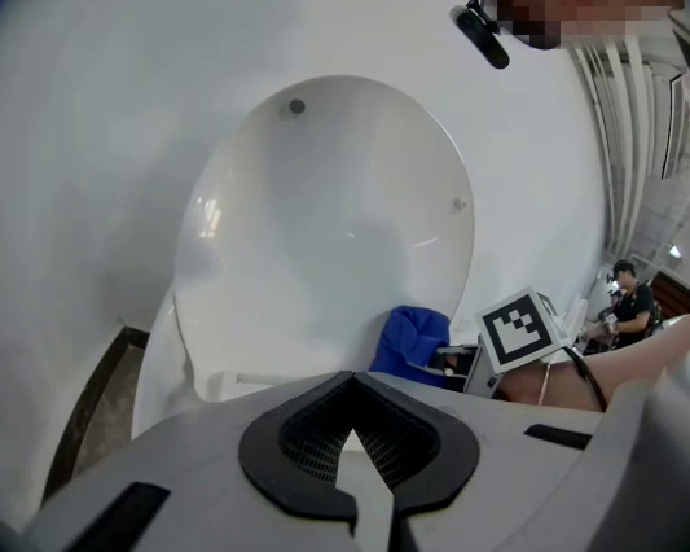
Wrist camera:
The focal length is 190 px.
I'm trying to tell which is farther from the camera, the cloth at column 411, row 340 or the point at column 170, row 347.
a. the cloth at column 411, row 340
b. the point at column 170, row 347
a
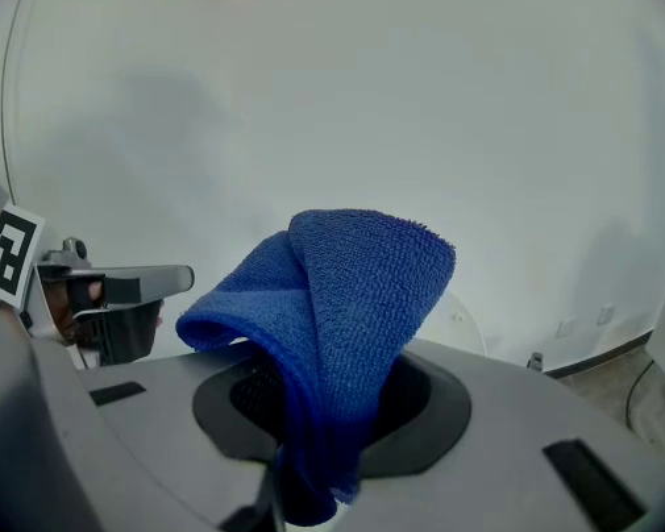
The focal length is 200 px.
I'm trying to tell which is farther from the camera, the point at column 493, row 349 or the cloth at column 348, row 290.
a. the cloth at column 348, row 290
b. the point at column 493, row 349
b
